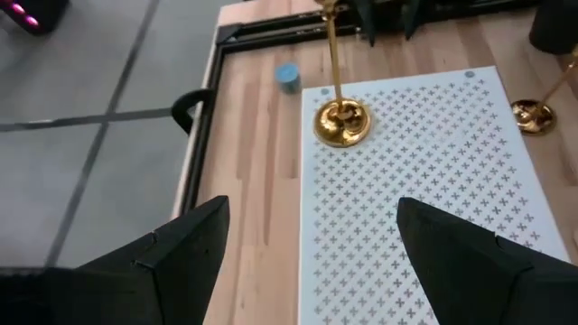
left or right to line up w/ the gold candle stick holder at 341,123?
Right.
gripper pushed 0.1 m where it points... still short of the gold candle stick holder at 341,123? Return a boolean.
True
